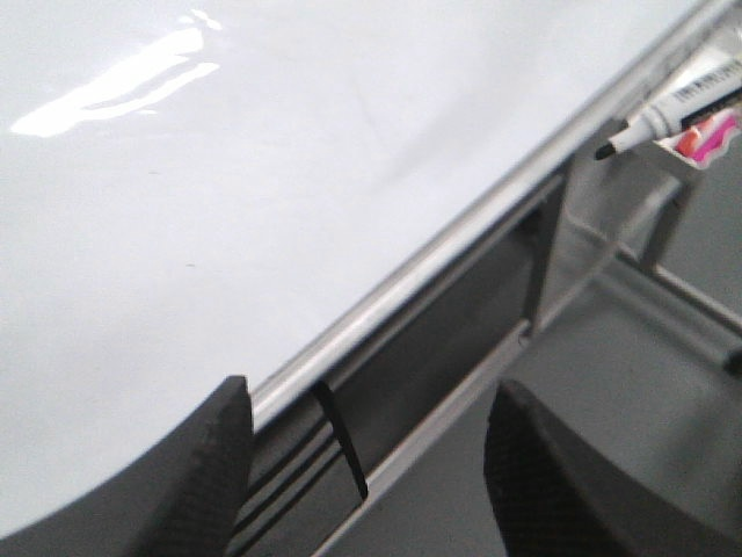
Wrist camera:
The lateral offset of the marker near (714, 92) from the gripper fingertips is 0.25 metres right.
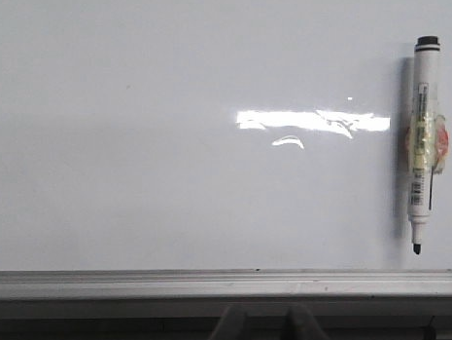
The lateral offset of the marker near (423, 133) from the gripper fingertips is 0.10 metres right.
